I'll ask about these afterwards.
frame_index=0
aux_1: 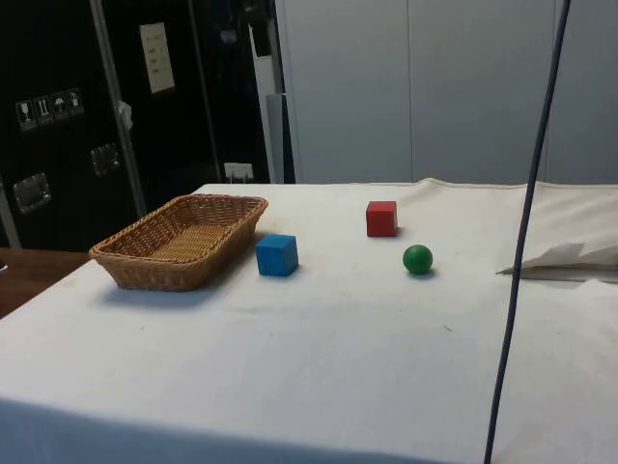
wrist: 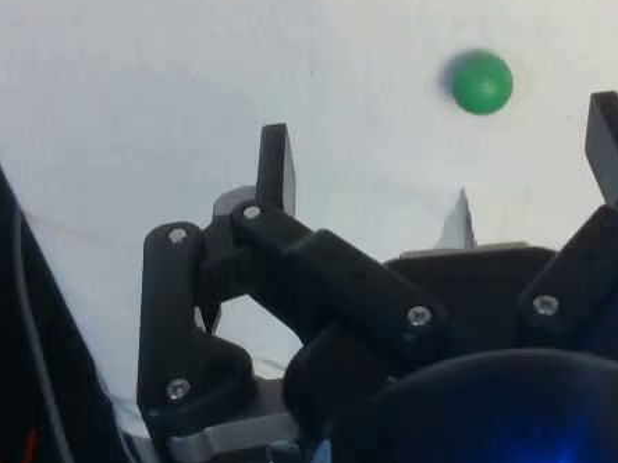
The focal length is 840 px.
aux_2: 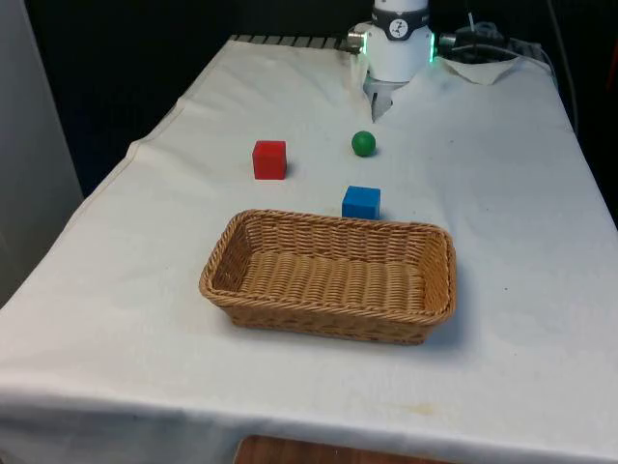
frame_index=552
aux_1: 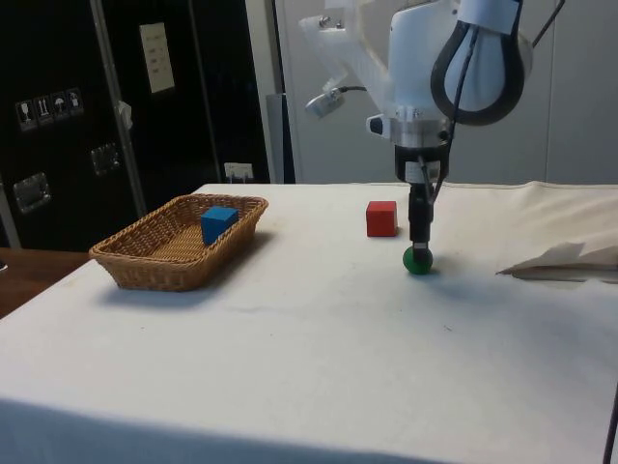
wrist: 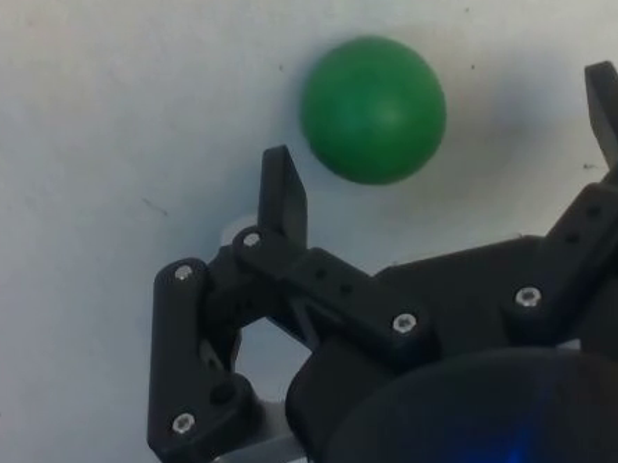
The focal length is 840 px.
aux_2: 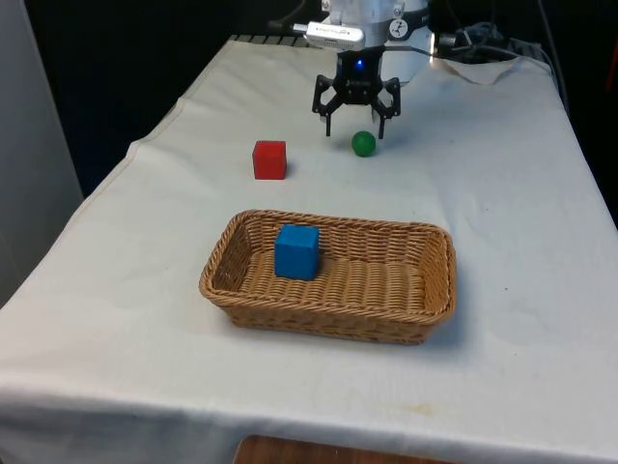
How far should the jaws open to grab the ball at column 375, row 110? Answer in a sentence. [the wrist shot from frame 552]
Measured across, the ball at column 375, row 110 comes to 0.043 meters.
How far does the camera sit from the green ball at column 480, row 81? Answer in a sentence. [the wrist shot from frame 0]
Measured from the camera, the green ball at column 480, row 81 is 0.583 meters away.
